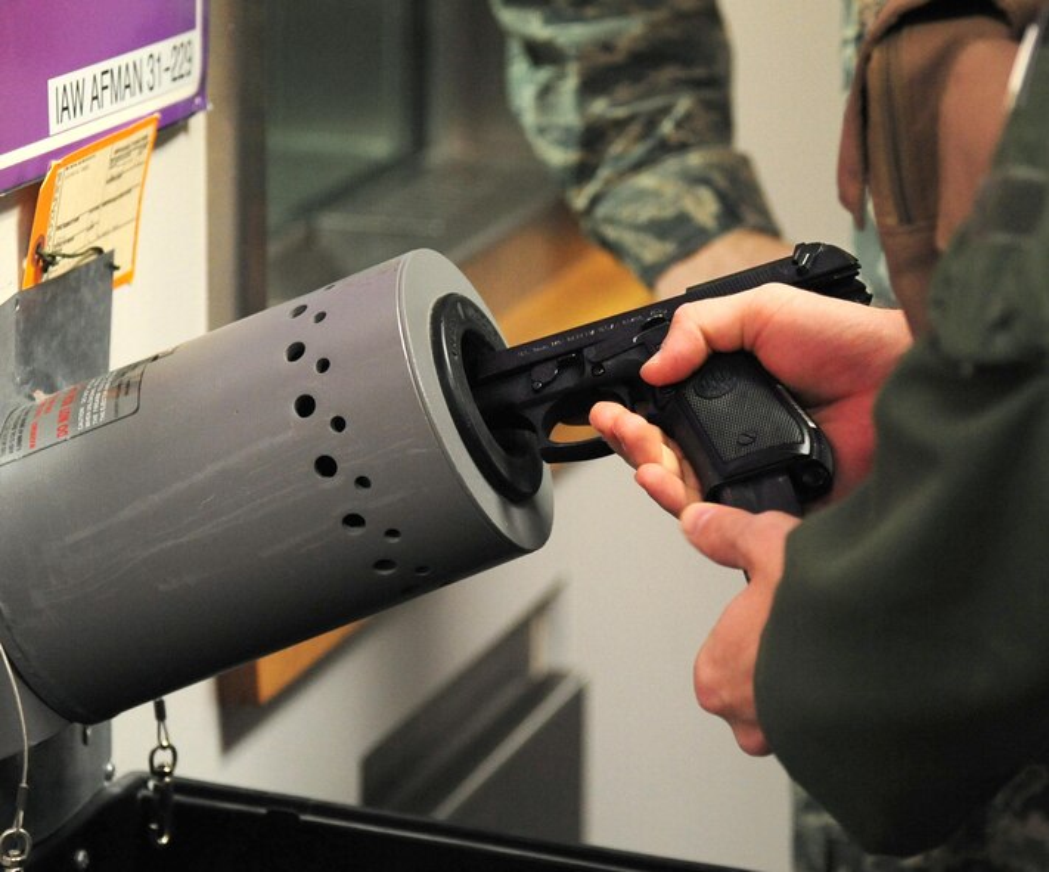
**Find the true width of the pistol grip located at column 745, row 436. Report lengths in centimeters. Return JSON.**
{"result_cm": 5.3}

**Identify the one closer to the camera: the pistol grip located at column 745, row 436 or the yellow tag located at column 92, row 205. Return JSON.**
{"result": "pistol grip"}

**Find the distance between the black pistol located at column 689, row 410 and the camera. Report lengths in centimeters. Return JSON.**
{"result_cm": 93.7}

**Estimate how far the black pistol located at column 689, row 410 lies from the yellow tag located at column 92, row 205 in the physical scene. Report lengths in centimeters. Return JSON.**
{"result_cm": 31.2}

